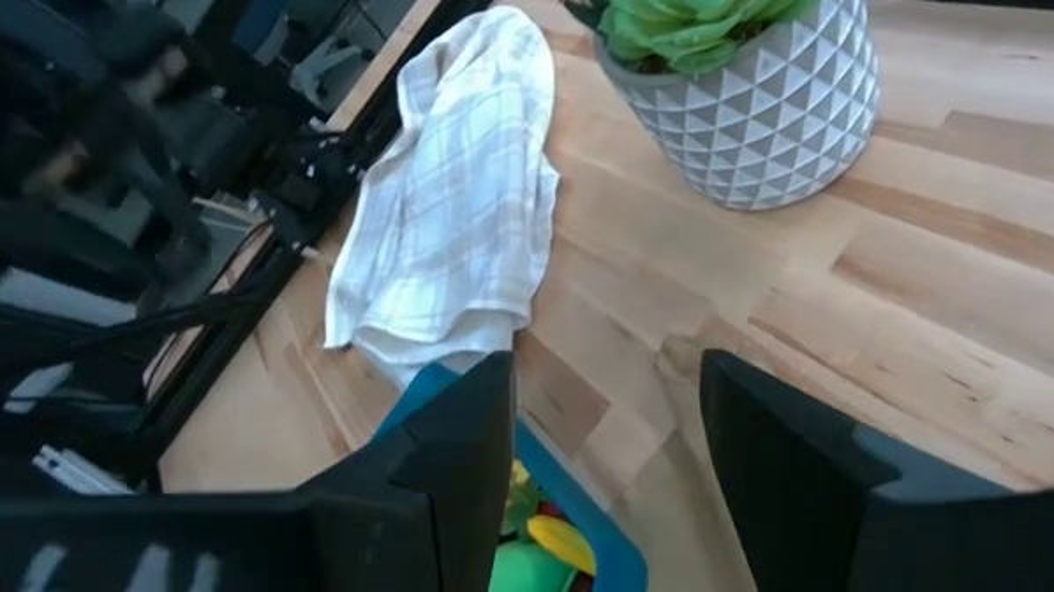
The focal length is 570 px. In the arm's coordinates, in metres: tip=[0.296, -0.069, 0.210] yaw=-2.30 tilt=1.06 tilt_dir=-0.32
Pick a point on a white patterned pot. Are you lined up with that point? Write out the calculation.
White patterned pot: at (758, 124)
Spot straight below the gripper: (860, 527)
Offset right in the picture ≈ 0.015 m, ignoring height (the point only appears left of the landing spot because of the viewpoint)
Offset up in the picture ≈ 0.174 m
Picture right, in the arm's axes = (cos(yaw), sin(yaw)) = (cos(-2.30), sin(-2.30)) = (-0.666, -0.746)
Picture up, in the arm's axes = (-sin(yaw), cos(yaw)) = (0.746, -0.666)
Move = offset right · picture right + offset up · picture up = 0.015 · (-0.666, -0.746) + 0.174 · (0.746, -0.666) = (0.120, -0.127) m
Target = tip + move = (0.296, -0.069) + (0.120, -0.127) = (0.416, -0.196) m
Length of the move = √(0.120² + (-0.127)²) = 0.175 m
Lined up (within 0.02 m)? 0.175 ≥ 0.02, so no
